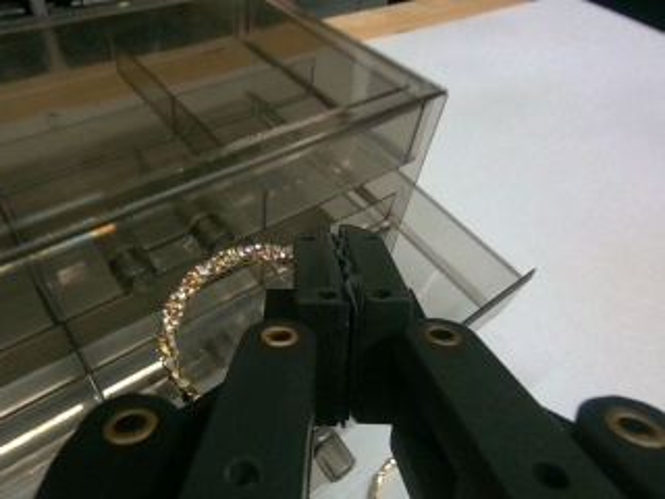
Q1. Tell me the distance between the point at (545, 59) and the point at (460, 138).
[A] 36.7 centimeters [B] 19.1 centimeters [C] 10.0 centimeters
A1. B

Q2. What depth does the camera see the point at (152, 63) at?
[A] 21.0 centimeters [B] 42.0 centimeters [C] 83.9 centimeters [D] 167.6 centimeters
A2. A

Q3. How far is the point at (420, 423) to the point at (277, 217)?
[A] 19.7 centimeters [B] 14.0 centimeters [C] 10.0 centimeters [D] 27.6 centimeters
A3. C

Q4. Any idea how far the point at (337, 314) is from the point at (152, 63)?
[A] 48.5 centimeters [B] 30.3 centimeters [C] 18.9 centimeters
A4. C

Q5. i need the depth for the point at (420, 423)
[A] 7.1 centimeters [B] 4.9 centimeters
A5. A

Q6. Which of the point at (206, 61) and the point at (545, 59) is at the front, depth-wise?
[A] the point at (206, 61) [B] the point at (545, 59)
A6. A

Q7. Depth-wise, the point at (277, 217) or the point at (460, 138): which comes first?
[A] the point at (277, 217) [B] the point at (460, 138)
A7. A

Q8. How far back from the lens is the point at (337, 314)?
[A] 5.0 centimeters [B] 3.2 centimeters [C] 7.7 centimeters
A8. C

